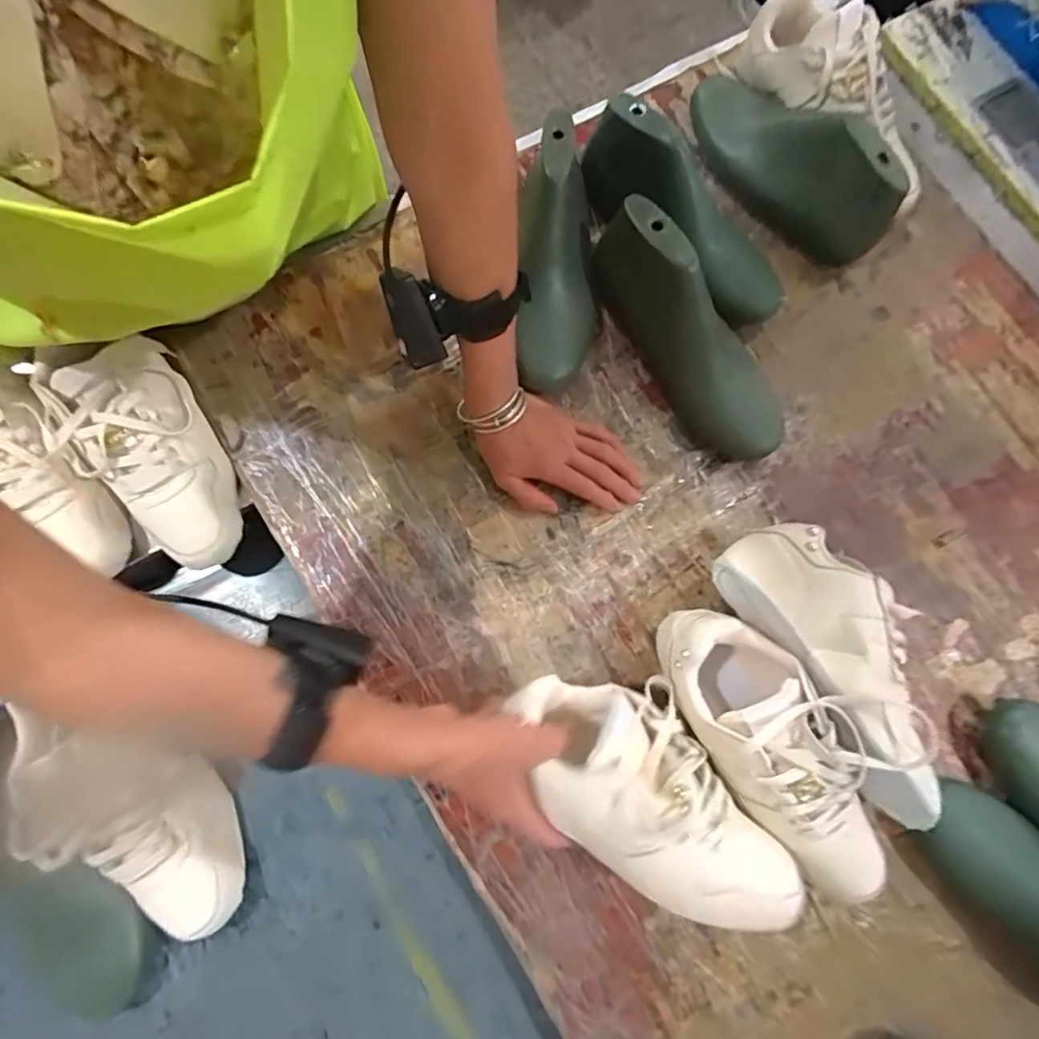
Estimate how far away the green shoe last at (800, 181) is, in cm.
56.3
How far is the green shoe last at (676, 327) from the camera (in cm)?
51.3
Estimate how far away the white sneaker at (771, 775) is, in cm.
44.3
